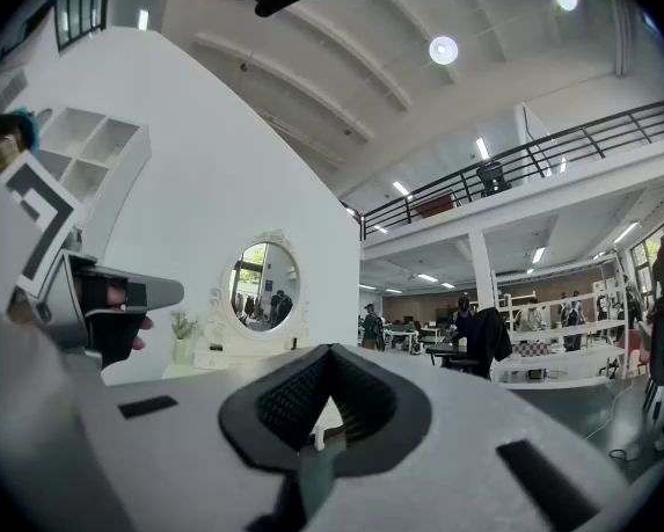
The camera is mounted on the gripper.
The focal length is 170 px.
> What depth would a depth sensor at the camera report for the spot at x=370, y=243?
393cm
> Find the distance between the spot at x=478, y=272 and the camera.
215cm
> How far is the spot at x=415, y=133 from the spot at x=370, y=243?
306cm
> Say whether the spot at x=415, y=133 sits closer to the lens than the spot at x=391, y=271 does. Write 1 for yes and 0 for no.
1
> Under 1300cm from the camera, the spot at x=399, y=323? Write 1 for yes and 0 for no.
1
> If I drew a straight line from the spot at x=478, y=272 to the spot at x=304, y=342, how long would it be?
258cm
